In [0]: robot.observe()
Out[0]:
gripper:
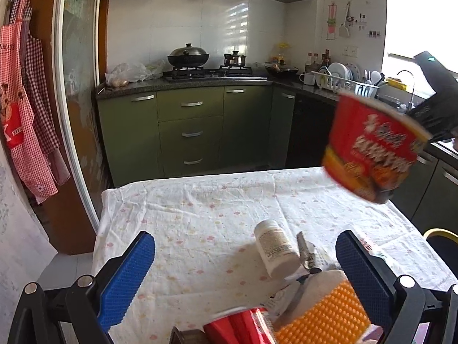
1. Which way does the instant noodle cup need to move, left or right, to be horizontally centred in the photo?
left
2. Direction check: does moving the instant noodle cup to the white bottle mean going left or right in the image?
left
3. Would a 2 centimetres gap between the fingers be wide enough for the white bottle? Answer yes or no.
no
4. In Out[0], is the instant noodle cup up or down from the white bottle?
up
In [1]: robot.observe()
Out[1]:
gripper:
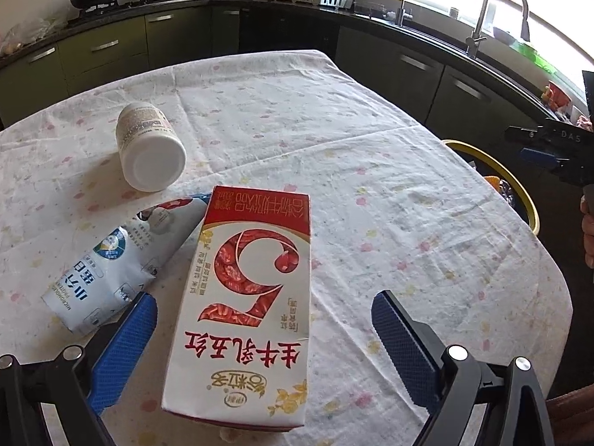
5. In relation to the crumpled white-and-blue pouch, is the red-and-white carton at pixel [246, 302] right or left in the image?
right
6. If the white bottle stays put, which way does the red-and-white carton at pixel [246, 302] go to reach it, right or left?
left
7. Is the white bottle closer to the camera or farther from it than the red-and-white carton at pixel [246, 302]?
farther
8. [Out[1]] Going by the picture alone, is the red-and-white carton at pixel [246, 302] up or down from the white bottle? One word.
down
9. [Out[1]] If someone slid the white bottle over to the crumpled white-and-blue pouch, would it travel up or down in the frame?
down
